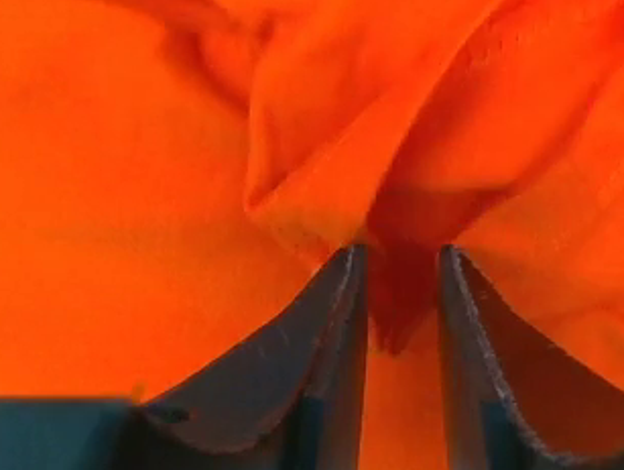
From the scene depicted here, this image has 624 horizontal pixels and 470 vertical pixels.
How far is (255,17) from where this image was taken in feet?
0.506

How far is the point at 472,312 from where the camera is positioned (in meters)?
0.109

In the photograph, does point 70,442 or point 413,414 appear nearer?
point 70,442

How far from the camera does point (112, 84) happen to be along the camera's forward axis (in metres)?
0.167

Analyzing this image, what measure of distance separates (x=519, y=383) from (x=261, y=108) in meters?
0.087

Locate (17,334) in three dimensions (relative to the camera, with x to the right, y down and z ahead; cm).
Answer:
(-6.3, 2.1, 18.3)

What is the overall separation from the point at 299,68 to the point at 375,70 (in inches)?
0.57

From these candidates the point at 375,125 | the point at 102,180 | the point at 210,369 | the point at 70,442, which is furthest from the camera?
the point at 102,180

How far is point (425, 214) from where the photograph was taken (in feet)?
0.514

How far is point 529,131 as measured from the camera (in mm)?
148

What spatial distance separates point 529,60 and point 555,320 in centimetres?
5.1

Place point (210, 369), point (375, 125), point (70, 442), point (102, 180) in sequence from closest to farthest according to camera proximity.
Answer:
1. point (70, 442)
2. point (210, 369)
3. point (375, 125)
4. point (102, 180)

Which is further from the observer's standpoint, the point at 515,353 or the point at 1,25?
the point at 1,25

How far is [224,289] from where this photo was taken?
0.173 m

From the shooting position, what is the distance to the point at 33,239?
0.578ft

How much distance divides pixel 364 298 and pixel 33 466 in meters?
0.098

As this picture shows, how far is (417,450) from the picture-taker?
0.174 meters

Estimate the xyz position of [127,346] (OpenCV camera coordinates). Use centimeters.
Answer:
(-3.9, 2.4, 18.1)

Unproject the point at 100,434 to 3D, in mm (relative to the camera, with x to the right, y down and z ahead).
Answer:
(-9, 8, 35)

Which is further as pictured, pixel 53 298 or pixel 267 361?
pixel 53 298

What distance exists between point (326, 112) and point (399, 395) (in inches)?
2.44

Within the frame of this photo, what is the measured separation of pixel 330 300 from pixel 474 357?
0.028m

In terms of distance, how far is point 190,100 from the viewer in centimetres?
16.3
